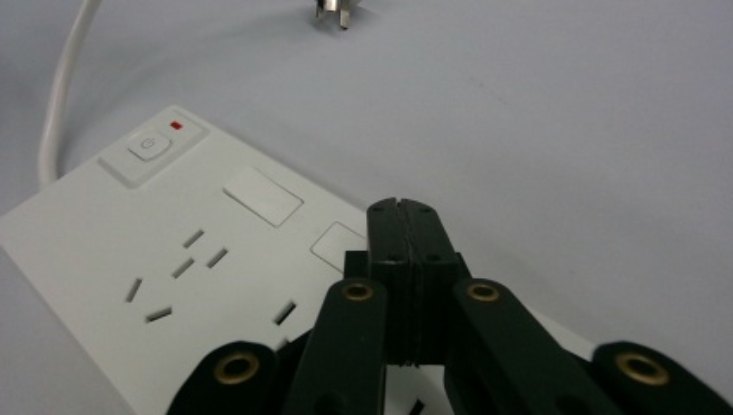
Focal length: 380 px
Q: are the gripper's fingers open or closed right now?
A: closed, fingertips together
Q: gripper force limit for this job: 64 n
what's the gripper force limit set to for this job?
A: the gripper force limit is 64 n.
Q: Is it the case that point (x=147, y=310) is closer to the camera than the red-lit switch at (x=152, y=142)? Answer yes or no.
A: yes
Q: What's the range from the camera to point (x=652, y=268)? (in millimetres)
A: Point (x=652, y=268) sits about 133 mm away.
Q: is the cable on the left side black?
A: no, the cable on the left is white.
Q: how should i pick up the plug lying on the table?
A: grip it by its body rather than the metal prongs, and don't pull it by any cord.
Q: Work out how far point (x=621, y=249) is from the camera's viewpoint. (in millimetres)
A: About 139 mm.
